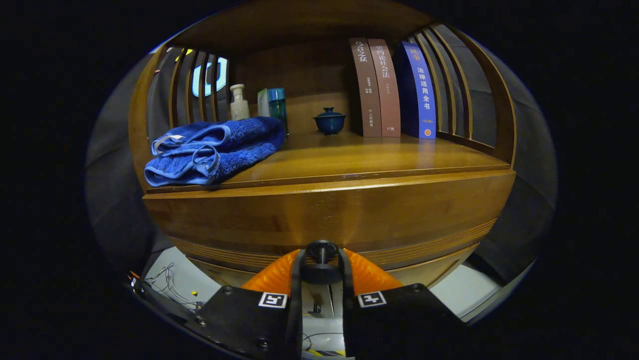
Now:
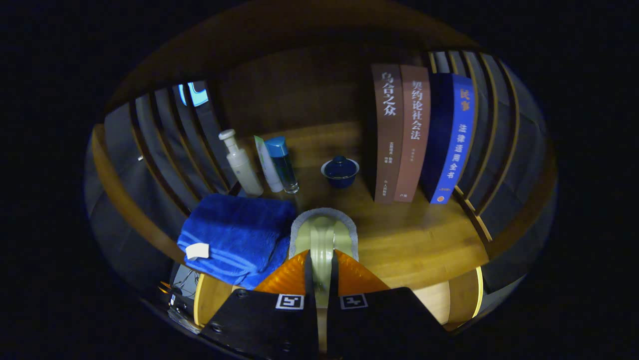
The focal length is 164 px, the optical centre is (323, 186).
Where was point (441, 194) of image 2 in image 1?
[426, 127]
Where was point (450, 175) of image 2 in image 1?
[426, 106]
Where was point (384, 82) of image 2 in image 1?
[357, 46]
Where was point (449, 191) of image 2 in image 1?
[433, 124]
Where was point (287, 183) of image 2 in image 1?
hidden
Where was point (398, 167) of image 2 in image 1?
[378, 99]
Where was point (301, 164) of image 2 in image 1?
[293, 131]
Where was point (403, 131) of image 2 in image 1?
[375, 71]
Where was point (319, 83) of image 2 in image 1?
[315, 65]
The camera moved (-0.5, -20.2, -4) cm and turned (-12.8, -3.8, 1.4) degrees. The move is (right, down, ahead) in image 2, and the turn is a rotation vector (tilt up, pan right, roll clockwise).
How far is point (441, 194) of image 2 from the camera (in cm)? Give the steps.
In image 1: (426, 127)
Lens distortion: too large to triangulate
Estimated depth ≈ 24.0 cm
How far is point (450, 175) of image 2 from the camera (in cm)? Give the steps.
In image 1: (426, 106)
Lens distortion: too large to triangulate
Estimated depth ≈ 20.9 cm
